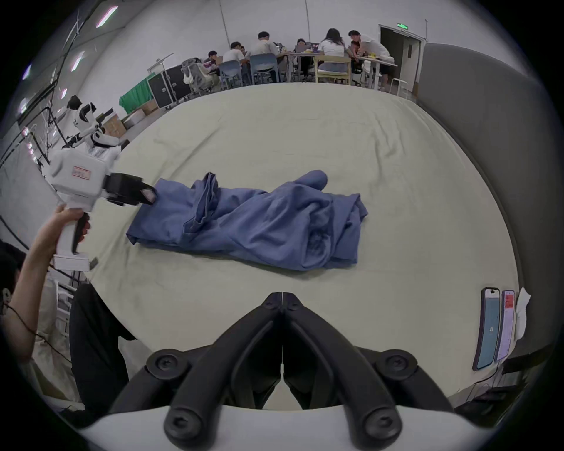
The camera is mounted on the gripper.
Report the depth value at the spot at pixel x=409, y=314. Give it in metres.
0.161 m

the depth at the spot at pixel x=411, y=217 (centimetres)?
24.0 cm

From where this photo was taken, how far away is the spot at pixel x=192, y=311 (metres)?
0.194 m

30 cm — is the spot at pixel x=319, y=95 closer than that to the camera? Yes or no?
no

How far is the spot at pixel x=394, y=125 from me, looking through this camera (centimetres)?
44.0 cm

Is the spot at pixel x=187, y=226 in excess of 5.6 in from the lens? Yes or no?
yes

